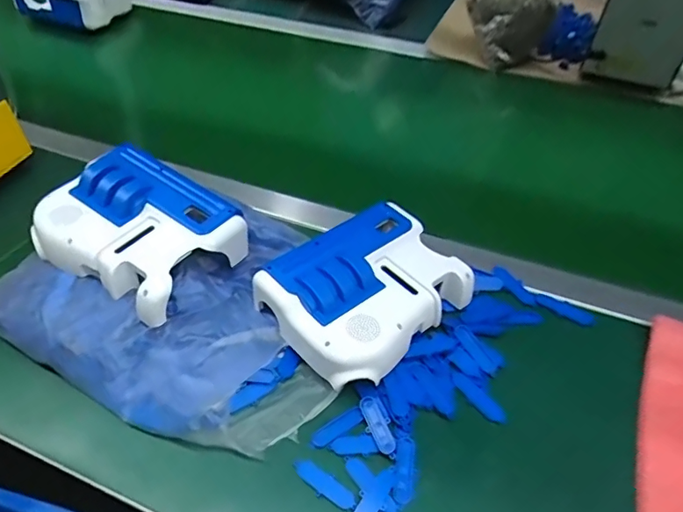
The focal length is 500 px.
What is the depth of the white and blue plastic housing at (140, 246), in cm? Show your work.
Endpoints: (86, 164), (240, 261)
Actual size: about 17.9 cm
Size in the image = sqrt((240 - 86)^2 + (261 - 164)^2) = 182 px
Distance from the camera = focal length * actual size / size in the image = 500 * 17.9 / 182 = 49.2 cm
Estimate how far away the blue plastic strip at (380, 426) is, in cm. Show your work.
Endpoints: (366, 396), (390, 455)
Actual size: about 5.4 cm
Size in the image = sqrt((390 - 366)^2 + (455 - 396)^2) = 64 px
Distance from the camera = focal length * actual size / size in the image = 500 * 5.4 / 64 = 42.2 cm
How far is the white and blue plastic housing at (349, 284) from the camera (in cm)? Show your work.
Endpoints: (287, 343), (422, 225)
Actual size: about 17.1 cm
Size in the image = sqrt((422 - 287)^2 + (343 - 225)^2) = 179 px
Distance from the camera = focal length * actual size / size in the image = 500 * 17.1 / 179 = 47.8 cm
